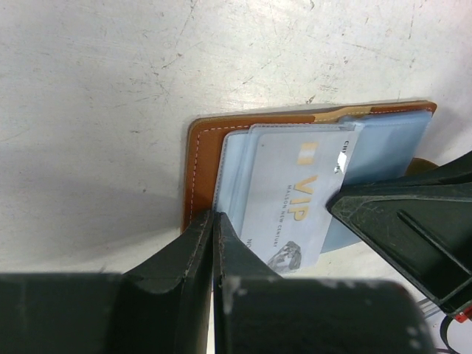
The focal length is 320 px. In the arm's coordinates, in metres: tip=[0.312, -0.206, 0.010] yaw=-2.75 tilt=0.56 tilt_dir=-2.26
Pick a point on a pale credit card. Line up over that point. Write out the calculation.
Pale credit card: at (302, 158)
Going straight down, the gripper lands at: (208, 211)
Offset right in the image ≈ 0.046 m
Offset up in the image ≈ 0.020 m
Image right, in the arm's axes = (cos(yaw), sin(yaw)) = (cos(-2.75), sin(-2.75)) = (-0.924, -0.382)
Image up, in the arm's axes = (-sin(yaw), cos(yaw)) = (0.382, -0.924)
Move = offset right × image right + offset up × image up = 0.046 × (-0.924, -0.382) + 0.020 × (0.382, -0.924) = (-0.035, -0.036) m
Target = tip + move = (0.312, -0.206) + (-0.035, -0.036) = (0.277, -0.242) m
Length of the move = √((-0.035)² + (-0.036)²) = 0.050 m
Lined up before the move (within 0.02 m)? 0.050 ≥ 0.02, so no
